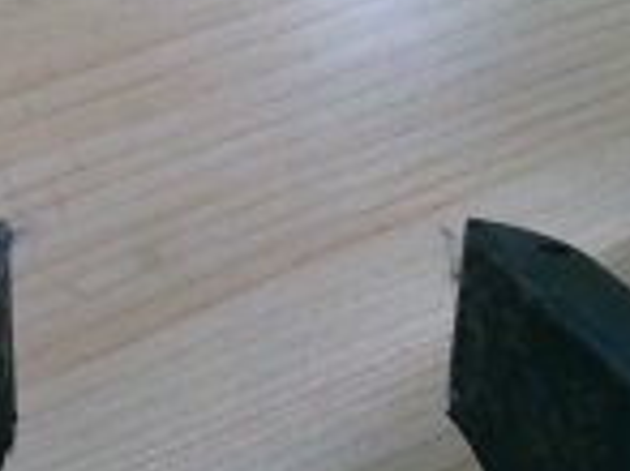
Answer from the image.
How far is the spot at pixel column 87, row 109 from where the picture was taken? Answer: The camera is 0.212 meters from the spot at pixel column 87, row 109.
How far is the spot at pixel column 96, row 426 from where the picture was taken? Answer: The camera is 0.162 meters from the spot at pixel column 96, row 426.
How far is the spot at pixel column 469, row 348 from where the picture was taken? Answer: The camera is 0.120 meters from the spot at pixel column 469, row 348.
